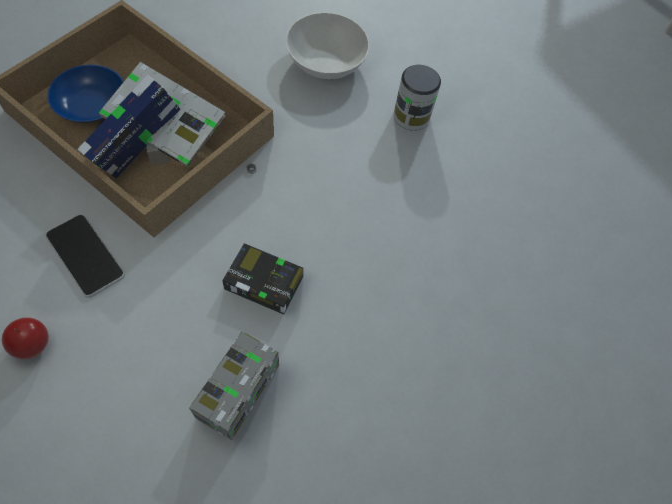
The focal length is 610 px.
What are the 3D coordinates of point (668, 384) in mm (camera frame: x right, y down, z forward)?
(550, 219, 983)

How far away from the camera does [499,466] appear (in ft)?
2.974

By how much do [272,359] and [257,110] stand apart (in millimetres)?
478

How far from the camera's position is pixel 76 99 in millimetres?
1167

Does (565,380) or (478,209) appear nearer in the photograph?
(565,380)

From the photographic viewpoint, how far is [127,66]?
121.8cm

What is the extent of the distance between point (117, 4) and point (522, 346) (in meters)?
0.993

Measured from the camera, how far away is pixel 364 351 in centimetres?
97.8

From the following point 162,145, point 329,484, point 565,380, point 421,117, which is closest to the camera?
point 329,484

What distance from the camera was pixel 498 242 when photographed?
3.572 ft

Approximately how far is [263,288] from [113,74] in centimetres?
53.6

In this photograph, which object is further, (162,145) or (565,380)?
(162,145)

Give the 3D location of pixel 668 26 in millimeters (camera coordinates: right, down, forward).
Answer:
(765, -519, 1367)

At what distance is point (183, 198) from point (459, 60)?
66.3cm

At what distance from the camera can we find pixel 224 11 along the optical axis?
1312mm

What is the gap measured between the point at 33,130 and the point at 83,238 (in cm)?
23.4

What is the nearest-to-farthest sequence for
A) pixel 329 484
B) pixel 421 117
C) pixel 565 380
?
1. pixel 329 484
2. pixel 565 380
3. pixel 421 117

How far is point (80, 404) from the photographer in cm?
91.3

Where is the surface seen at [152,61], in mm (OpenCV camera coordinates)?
(-367, -382, 1229)

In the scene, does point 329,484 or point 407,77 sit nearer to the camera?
point 329,484

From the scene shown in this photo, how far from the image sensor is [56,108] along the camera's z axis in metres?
1.130

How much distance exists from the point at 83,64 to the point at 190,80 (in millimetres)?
211

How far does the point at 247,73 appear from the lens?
4.053 ft
